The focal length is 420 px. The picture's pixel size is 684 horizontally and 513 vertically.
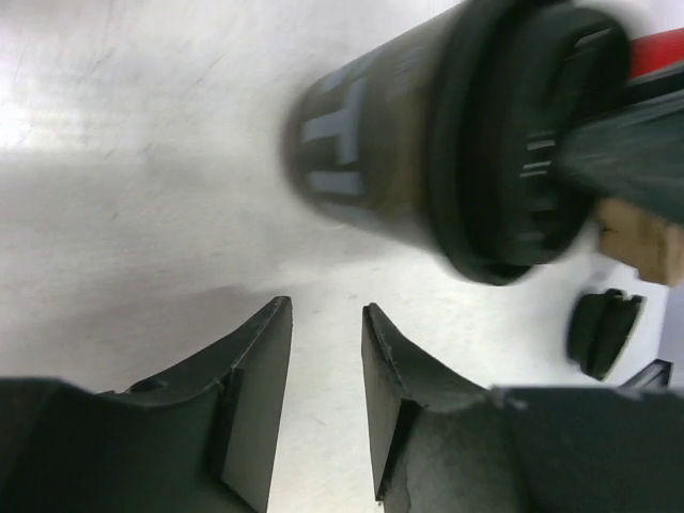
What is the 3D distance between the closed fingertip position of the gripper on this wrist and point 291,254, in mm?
51

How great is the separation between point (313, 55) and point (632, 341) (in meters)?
0.555

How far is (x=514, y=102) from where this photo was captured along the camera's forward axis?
9.7 cm

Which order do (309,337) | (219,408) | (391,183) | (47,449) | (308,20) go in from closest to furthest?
(47,449), (219,408), (391,183), (308,20), (309,337)

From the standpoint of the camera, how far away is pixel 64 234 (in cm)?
13.7

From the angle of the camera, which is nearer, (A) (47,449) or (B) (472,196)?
(A) (47,449)

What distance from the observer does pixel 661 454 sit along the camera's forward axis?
3.0 cm

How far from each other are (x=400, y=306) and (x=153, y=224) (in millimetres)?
143

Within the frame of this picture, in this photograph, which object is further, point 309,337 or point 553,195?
point 309,337

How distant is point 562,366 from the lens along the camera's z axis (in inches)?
15.89

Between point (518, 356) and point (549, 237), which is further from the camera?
point (518, 356)

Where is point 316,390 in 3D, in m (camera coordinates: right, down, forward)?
(-0.012, 0.066, 0.216)

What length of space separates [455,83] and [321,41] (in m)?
0.108

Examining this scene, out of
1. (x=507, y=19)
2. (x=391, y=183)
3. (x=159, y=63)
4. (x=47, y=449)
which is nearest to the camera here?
(x=47, y=449)

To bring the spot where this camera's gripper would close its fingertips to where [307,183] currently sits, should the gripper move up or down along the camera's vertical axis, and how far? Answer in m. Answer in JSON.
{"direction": "up", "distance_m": 0.050}

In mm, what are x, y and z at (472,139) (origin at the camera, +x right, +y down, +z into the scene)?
(33, -30, 103)

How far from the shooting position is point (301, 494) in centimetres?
22.2

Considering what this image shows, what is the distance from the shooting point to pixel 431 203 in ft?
0.357

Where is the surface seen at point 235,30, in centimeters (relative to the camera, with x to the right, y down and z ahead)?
(-4.0, -8.9, 16.1)

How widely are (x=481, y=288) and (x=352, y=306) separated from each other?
11.8 cm

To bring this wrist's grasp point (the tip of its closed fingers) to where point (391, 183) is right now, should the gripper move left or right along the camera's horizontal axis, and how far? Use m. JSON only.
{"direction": "right", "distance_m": 0.020}

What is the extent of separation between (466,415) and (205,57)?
16.1cm

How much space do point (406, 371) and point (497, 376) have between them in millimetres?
278

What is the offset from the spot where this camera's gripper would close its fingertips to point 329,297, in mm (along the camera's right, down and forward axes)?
(0, 1, 62)

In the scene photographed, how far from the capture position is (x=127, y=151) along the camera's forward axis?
5.70 inches

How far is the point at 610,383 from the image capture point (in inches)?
19.98

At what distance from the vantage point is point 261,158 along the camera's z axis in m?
0.176
